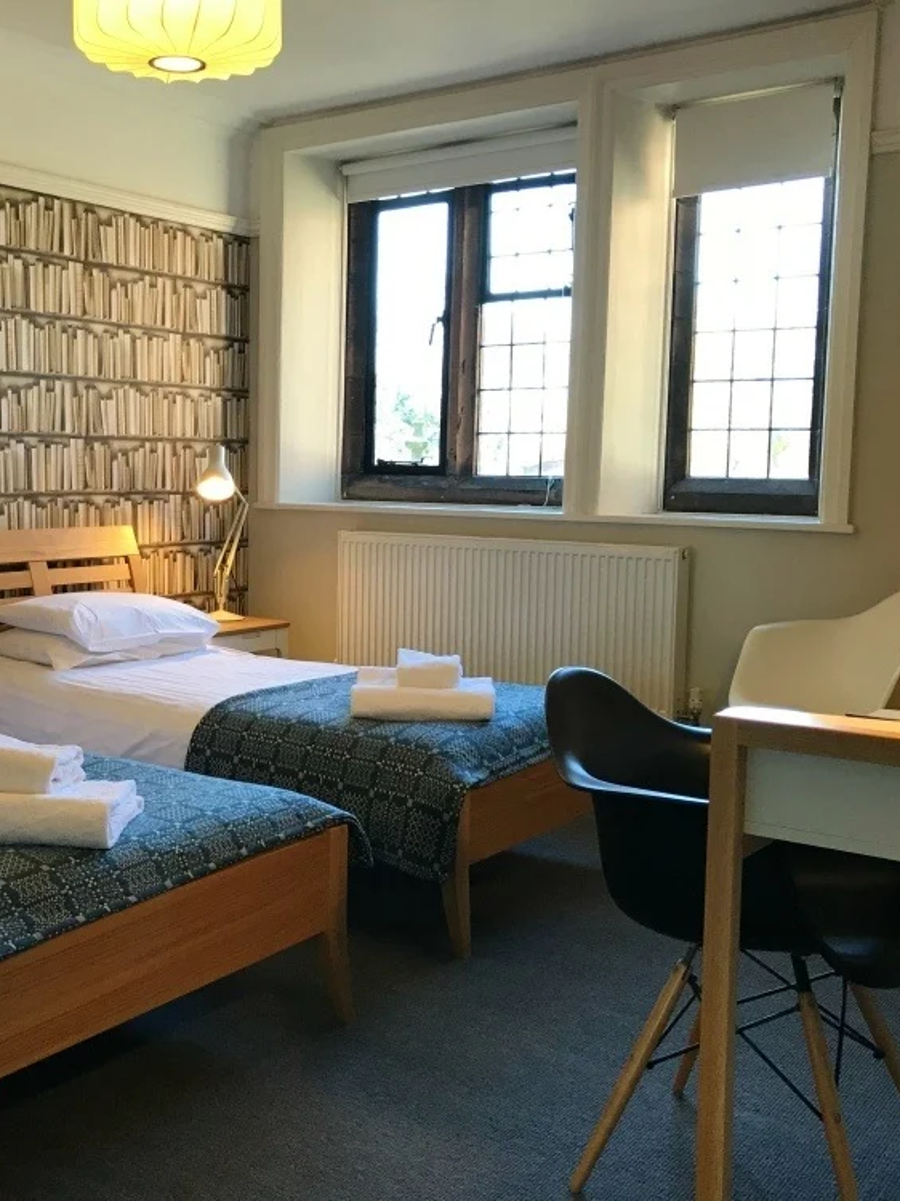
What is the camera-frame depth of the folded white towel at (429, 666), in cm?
369.9
